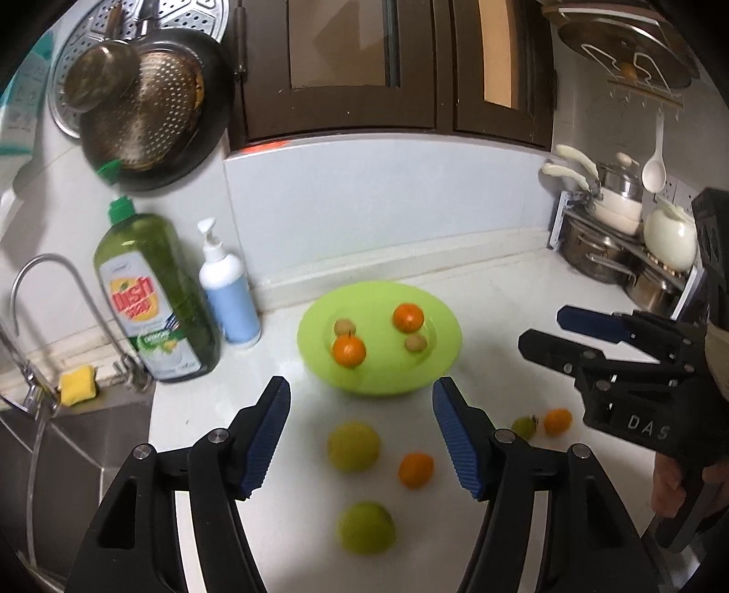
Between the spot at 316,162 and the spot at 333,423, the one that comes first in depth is the spot at 333,423.
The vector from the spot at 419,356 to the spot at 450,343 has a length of 4.5 cm.
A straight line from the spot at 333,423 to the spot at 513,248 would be 55.3 cm long.
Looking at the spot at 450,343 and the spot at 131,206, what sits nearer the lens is the spot at 131,206.
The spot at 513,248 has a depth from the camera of 57.7 cm.
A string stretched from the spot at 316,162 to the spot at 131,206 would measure 25.2 cm.
